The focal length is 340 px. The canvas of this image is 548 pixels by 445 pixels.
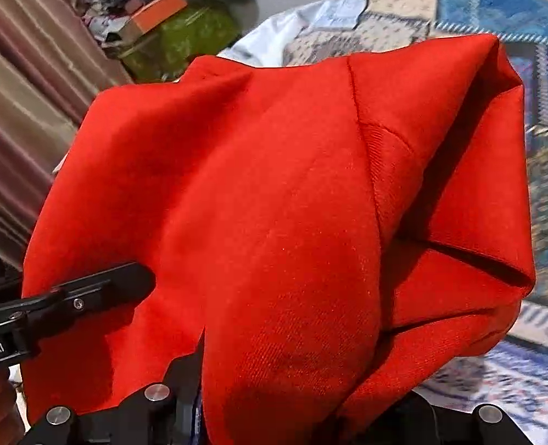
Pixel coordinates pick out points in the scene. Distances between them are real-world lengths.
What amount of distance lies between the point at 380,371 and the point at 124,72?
1.85 meters

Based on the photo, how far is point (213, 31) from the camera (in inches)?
55.65

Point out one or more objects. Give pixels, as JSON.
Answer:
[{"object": "red garment", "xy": [279, 225]}]

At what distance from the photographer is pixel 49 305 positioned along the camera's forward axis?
12.1cm

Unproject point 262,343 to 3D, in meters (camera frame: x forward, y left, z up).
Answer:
(0.070, 0.003, -0.026)

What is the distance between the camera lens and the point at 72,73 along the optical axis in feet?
4.51

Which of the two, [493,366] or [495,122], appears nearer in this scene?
[495,122]

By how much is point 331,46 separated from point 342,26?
2.48 inches

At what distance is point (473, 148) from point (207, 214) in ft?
0.33

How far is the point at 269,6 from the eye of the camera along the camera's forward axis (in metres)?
1.41

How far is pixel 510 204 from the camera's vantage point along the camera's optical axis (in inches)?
3.09

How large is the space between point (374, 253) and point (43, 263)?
165 millimetres

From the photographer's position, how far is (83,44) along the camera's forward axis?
1.35m

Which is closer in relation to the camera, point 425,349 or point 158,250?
point 425,349

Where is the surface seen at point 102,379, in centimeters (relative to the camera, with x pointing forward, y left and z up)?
(14.8, 9.1, -8.2)

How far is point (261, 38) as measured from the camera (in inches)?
26.49

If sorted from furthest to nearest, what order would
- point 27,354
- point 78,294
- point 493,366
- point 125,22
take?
point 125,22 → point 493,366 → point 78,294 → point 27,354

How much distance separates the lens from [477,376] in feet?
0.63
